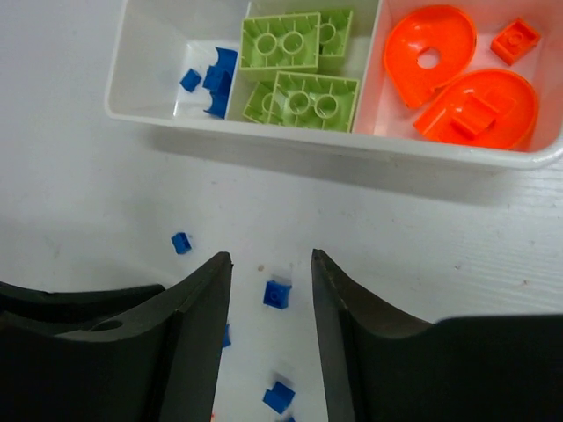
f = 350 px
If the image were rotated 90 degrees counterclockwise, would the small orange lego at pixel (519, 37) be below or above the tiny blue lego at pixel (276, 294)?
above
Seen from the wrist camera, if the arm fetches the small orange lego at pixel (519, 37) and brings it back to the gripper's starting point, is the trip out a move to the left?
no
